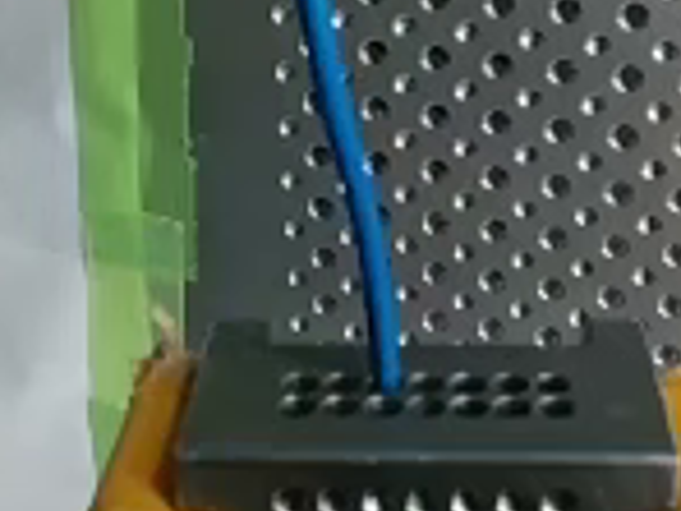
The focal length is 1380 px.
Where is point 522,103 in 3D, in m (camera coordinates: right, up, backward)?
(0.057, 0.048, -0.430)

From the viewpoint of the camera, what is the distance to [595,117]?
42.3 centimetres

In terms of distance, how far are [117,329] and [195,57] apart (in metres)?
0.124

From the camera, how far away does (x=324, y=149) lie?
46.7 cm

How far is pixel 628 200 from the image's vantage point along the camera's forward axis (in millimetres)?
438

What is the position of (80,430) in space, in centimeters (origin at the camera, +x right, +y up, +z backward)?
(-10.4, -7.0, -56.5)

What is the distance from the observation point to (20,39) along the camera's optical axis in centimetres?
47.5

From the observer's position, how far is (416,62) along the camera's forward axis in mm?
431

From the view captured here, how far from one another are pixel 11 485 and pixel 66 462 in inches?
1.35

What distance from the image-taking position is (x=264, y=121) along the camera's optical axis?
0.459 metres

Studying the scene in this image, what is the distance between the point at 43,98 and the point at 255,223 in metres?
0.085

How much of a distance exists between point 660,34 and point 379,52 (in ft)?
0.293

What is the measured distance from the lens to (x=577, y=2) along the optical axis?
406mm

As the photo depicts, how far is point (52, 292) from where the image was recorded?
530mm

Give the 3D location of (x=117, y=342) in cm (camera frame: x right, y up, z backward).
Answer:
(-8.5, -3.3, -53.2)

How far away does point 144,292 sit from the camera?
1.685ft
